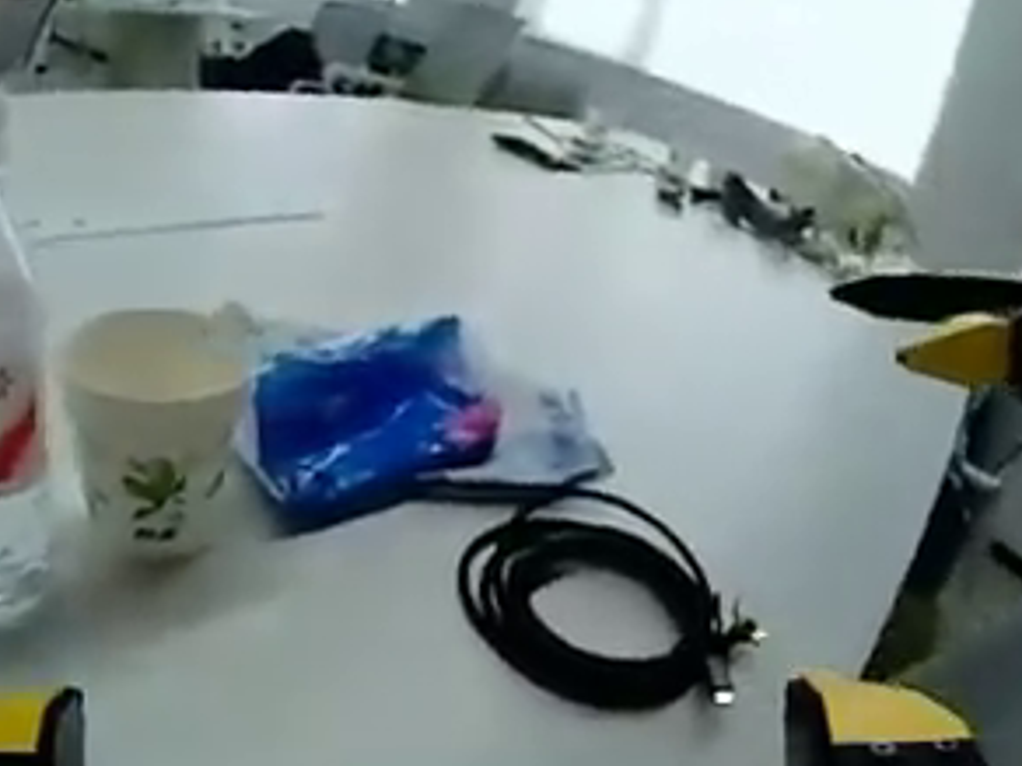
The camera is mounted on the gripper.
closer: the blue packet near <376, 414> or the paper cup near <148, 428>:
paper cup
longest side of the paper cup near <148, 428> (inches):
3.9
